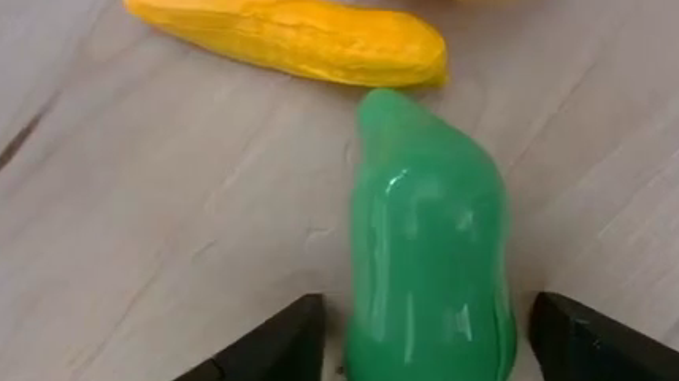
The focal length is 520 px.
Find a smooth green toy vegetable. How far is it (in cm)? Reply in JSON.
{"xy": [432, 329], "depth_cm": 7.9}
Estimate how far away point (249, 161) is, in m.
0.104
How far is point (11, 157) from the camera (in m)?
0.108
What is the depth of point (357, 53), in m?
0.089
